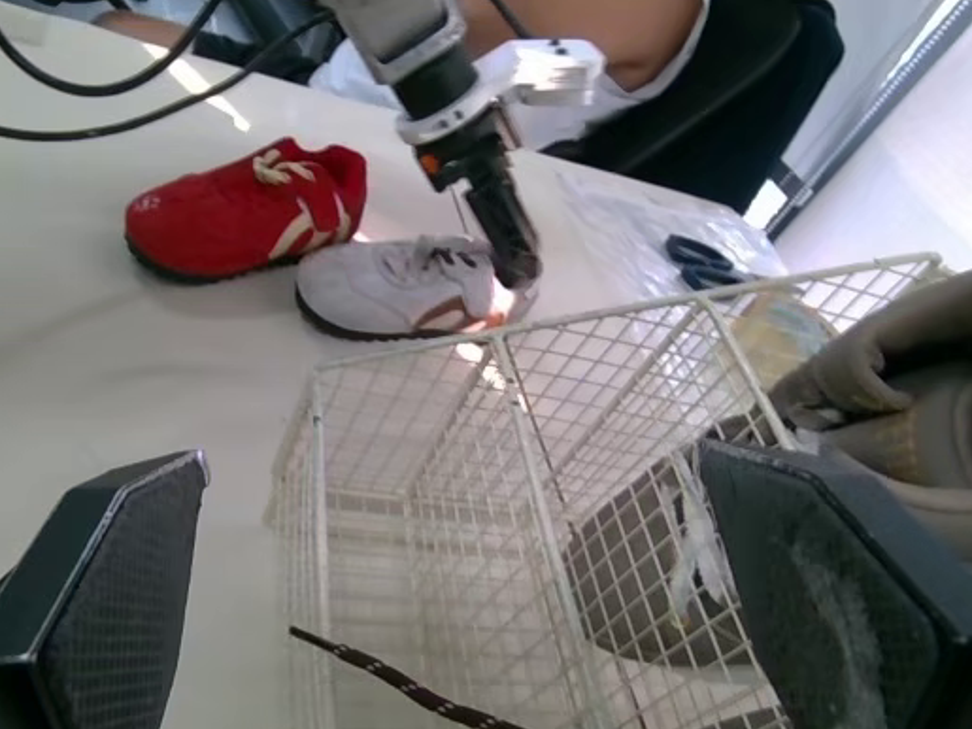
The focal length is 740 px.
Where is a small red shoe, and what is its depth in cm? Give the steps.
Pixel: (284, 203)
Edge pixels: (135, 258), (365, 171)
Span in pixels = sqrt((365 - 135)**2 + (258 - 171)**2) = 246 px
Physical span ~ 15.9 cm
Depth = focal length * physical span / span in pixels = 740 * 15.9 / 246 = 47.8 cm
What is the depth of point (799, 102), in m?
0.900
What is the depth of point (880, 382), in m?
0.203
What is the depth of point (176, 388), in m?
0.394
